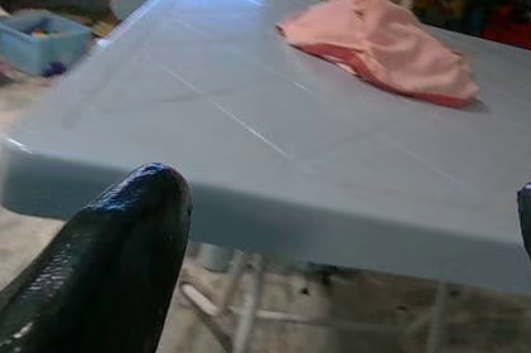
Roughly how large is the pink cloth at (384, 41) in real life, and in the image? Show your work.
Real span ≈ 20.8 cm
Edge pixels: (314, 7), (477, 86)
Span in pixels = √((477 - 314)² + (86 - 7)²) = 181 px
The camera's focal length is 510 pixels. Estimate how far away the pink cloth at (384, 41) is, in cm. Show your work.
Distance from the camera = focal length × real span / span in pixels = 510 × 20.8 / 181 = 58.6 cm
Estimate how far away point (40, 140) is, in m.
0.26
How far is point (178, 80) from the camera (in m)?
0.38
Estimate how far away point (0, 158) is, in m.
0.26
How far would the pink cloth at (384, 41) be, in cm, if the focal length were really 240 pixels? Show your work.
Distance from the camera = focal length × real span / span in pixels = 240 × 20.8 / 181 = 27.6 cm
